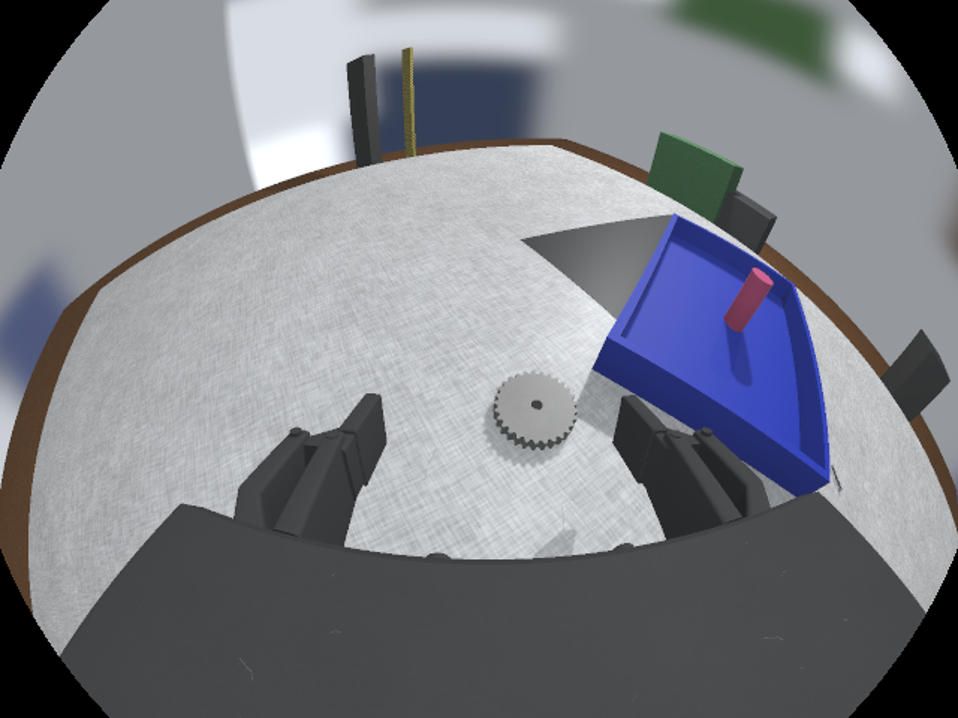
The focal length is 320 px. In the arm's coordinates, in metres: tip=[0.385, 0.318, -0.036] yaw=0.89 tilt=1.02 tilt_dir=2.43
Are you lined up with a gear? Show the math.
Gear: pixel (530, 421)
Going straight down, the gripper lands at: (495, 457)
Gap right in the picture ≈ 0.019 m
Gap up in the picture ≈ 0.018 m
Picture right, in the arm's axes = (cos(yaw), sin(yaw)) = (cos(0.89), sin(0.89)) = (0.629, 0.777)
Picture up, in the arm's axes = (-sin(yaw), cos(yaw)) = (-0.777, 0.629)
Move = gap right × picture right + gap up × picture up = 0.019 × (0.629, 0.777) + 0.018 × (-0.777, 0.629) = (-0.002, 0.026) m
Target = tip + move = (0.385, 0.318) + (-0.002, 0.026) = (0.383, 0.344) m
Distance to move = √((-0.002)² + 0.026²) = 0.026 m
Lined up (within 0.02 m)? 0.026 ≥ 0.02, so no
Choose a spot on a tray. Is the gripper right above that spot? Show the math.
Tray: pixel (723, 356)
Going straight down, the gripper lands at: (495, 457)
Gap right in the picture ≈ 0.199 m
Gap up in the picture ≈ 0.076 m
Picture right, in the arm's axes = (cos(yaw), sin(yaw)) = (cos(0.89), sin(0.89)) = (0.629, 0.777)
Picture up, in the arm's axes = (-sin(yaw), cos(yaw)) = (-0.777, 0.629)
Move = gap right × picture right + gap up × picture up = 0.199 × (0.629, 0.777) + 0.076 × (-0.777, 0.629) = (0.066, 0.202) m
Target = tip + move = (0.385, 0.318) + (0.066, 0.202) = (0.451, 0.520) m
Distance to move = √(0.066² + 0.202²) = 0.213 m
Lined up (within 0.02 m)? 0.213 ≥ 0.02, so no
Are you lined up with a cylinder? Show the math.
Cylinder: pixel (747, 299)
Going straight down, the gripper lands at: (495, 457)
Gap right in the picture ≈ 0.233 m
Gap up in the picture ≈ 0.116 m
Picture right, in the arm's axes = (cos(yaw), sin(yaw)) = (cos(0.89), sin(0.89)) = (0.629, 0.777)
Picture up, in the arm's axes = (-sin(yaw), cos(yaw)) = (-0.777, 0.629)
Move = gap right × picture right + gap up × picture up = 0.233 × (0.629, 0.777) + 0.116 × (-0.777, 0.629) = (0.056, 0.254) m
Target = tip + move = (0.385, 0.318) + (0.056, 0.254) = (0.441, 0.572) m
Distance to move = √(0.056² + 0.254²) = 0.260 m
Lined up (within 0.02 m)? 0.260 ≥ 0.02, so no
